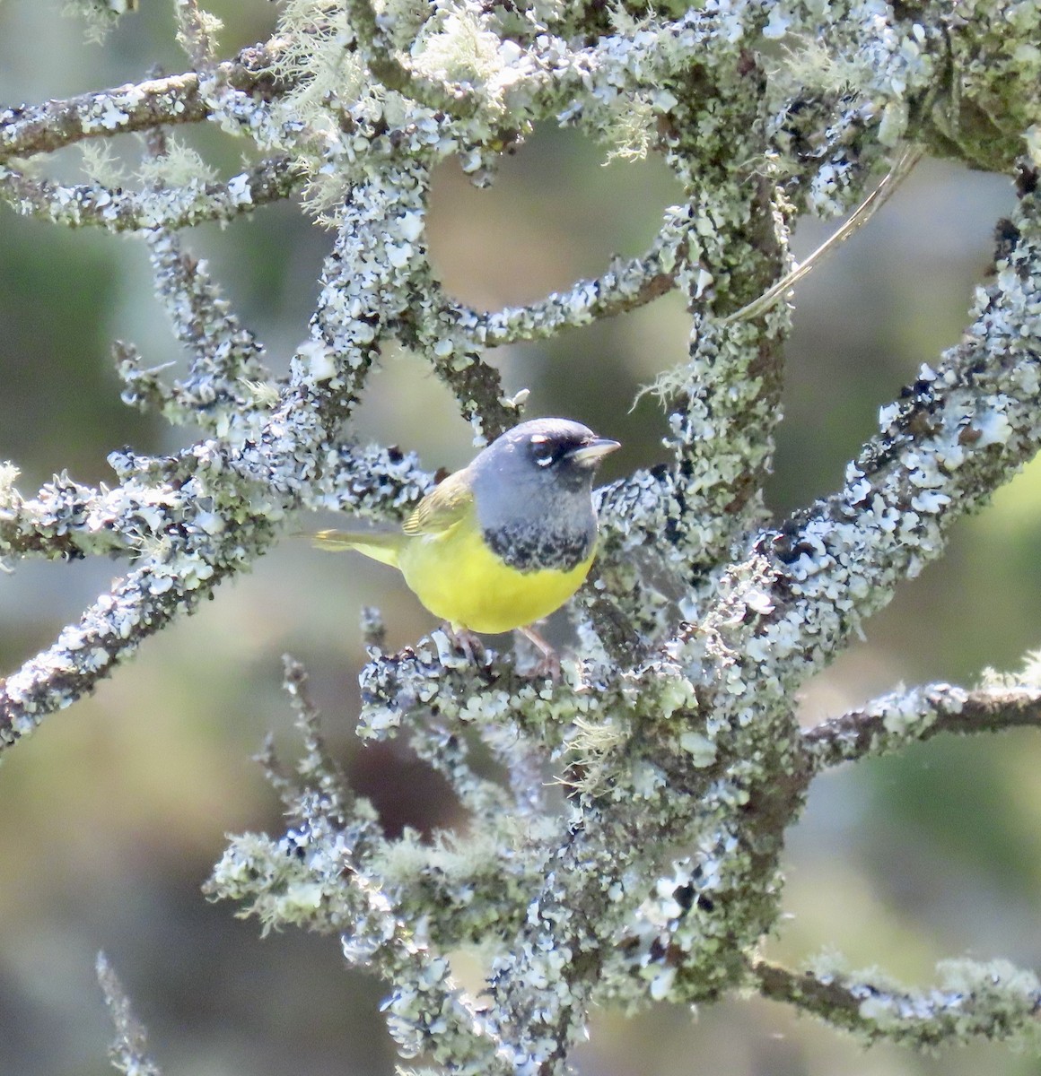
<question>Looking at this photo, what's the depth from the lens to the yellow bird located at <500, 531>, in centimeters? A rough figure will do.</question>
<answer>59</answer>
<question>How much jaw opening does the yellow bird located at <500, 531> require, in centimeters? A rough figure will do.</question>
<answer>5</answer>
